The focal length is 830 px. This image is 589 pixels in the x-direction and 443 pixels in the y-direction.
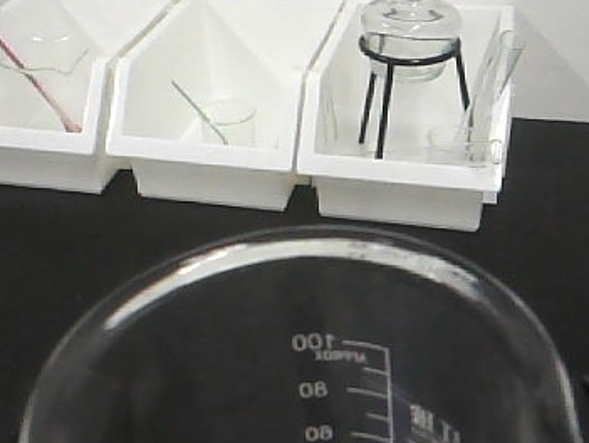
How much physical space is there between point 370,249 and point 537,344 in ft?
0.095

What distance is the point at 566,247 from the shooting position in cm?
63.9

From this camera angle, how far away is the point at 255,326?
131 mm

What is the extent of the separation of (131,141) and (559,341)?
35.5 cm

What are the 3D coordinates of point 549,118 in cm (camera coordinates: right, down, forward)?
(25.3, -10.3, 81.9)

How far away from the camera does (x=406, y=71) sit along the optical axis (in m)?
0.638

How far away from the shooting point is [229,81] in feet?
2.756

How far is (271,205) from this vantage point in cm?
68.5

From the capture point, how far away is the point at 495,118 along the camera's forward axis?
615 mm

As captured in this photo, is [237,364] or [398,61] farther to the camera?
[398,61]

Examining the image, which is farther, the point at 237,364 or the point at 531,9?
the point at 531,9

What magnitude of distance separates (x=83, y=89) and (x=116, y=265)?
20.3cm

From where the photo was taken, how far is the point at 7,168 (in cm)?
72.0

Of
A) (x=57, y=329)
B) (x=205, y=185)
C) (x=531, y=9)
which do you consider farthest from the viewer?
(x=531, y=9)

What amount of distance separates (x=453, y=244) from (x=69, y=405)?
1.816 feet

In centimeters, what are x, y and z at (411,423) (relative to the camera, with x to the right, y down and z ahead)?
(1.9, 3.3, 13.6)

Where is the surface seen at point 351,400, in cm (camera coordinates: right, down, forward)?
(1.0, 3.0, 13.9)

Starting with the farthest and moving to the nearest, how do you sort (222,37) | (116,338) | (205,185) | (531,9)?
(222,37), (531,9), (205,185), (116,338)

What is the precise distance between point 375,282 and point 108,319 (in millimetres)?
40

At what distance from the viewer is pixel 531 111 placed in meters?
0.820

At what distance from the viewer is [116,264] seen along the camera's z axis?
0.631 m

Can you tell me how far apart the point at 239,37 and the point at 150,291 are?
0.726m

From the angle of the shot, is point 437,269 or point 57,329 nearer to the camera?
point 437,269
